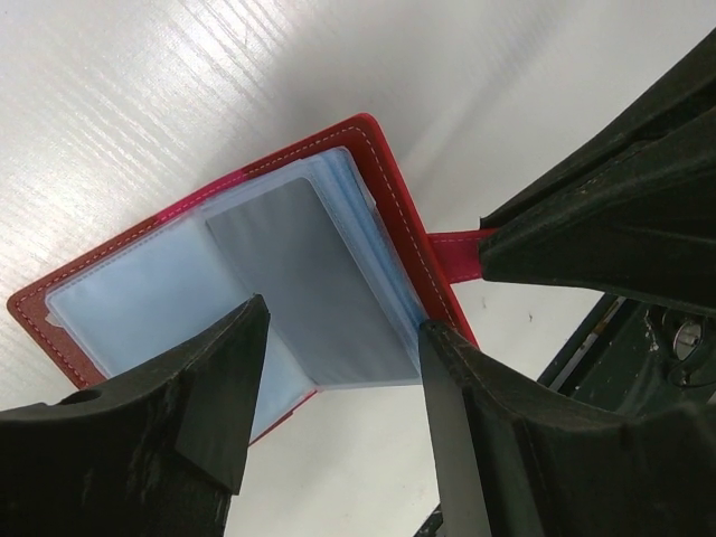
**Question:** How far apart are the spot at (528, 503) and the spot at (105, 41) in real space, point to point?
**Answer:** around 17.8 cm

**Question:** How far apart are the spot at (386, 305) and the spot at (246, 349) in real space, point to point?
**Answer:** around 4.7 cm

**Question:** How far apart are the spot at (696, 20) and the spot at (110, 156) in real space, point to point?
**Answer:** around 32.0 cm

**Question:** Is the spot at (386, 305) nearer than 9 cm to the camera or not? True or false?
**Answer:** false

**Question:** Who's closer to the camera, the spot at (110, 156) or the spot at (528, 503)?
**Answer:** the spot at (528, 503)

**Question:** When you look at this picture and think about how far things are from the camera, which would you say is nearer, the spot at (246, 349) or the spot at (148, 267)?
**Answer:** the spot at (246, 349)

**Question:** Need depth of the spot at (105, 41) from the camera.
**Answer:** around 14.7 cm

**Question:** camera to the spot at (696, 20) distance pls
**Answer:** around 25.4 cm

